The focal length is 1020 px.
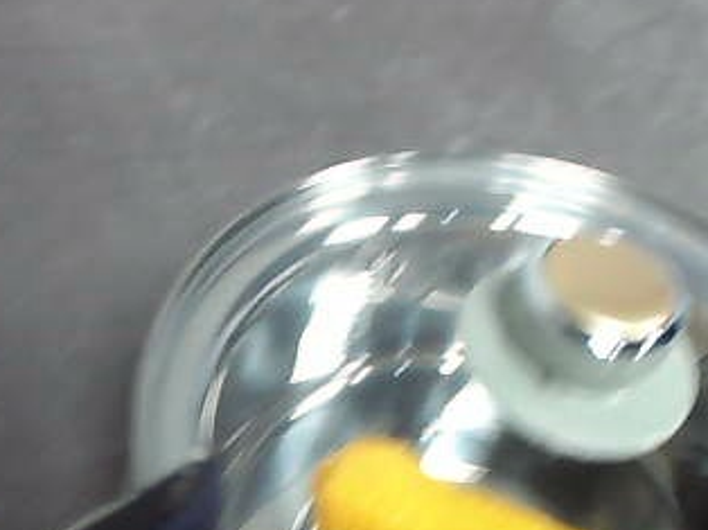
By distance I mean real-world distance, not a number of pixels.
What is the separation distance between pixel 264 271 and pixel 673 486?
18.5 cm

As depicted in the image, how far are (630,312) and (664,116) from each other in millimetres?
473

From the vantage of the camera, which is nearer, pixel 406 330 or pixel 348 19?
pixel 406 330

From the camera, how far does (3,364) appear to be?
459mm

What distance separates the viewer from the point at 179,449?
28.5 cm

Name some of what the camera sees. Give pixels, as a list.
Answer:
- glass lid (393, 319)

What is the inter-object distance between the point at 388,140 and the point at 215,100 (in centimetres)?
10.5

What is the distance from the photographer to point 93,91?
60.8cm

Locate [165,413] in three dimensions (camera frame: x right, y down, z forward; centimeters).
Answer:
(-5.2, 4.2, 29.1)

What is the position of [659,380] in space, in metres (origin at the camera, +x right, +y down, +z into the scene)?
(0.083, 0.031, 0.271)

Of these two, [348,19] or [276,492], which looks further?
[348,19]

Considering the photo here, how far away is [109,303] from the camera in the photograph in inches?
19.41

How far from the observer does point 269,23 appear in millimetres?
690

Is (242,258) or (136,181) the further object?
(136,181)

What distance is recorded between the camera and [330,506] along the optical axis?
0.337 m

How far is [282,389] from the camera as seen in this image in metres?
0.350

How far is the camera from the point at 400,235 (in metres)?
0.373

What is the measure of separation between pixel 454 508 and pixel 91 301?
0.229 m
